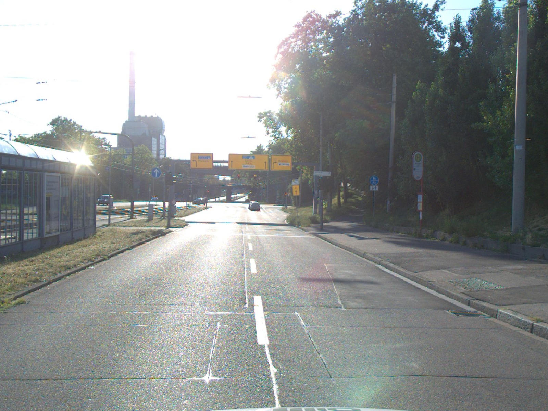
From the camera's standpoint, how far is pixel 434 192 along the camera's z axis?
90.1ft

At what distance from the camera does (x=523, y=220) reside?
1672cm

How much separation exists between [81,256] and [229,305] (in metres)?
7.01

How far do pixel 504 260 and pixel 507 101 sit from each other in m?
9.12

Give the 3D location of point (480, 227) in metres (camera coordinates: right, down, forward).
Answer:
(6.81, 0.71, 18.11)

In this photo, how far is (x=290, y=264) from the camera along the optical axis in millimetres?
14098

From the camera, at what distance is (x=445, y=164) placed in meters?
24.4

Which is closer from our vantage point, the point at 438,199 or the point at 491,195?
the point at 491,195

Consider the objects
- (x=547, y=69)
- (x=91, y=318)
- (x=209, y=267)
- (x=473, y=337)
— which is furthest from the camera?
(x=547, y=69)

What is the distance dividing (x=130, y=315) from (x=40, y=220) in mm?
10626

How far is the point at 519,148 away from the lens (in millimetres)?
16749

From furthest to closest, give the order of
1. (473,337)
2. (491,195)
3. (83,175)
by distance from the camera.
1. (491,195)
2. (83,175)
3. (473,337)

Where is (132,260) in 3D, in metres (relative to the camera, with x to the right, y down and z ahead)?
(-3.59, 1.32, 14.10)

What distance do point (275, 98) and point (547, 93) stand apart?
4673 centimetres

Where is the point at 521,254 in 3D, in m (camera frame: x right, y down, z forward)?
(6.57, 1.25, 14.56)

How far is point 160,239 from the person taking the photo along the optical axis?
21.6m

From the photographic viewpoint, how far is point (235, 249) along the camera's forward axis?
698 inches

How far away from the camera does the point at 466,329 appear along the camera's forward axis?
703 centimetres

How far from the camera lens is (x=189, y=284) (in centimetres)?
1020

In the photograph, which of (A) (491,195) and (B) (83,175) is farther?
(A) (491,195)

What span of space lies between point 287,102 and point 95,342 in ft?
221

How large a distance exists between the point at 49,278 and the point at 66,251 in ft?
17.9

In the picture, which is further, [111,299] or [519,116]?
[519,116]
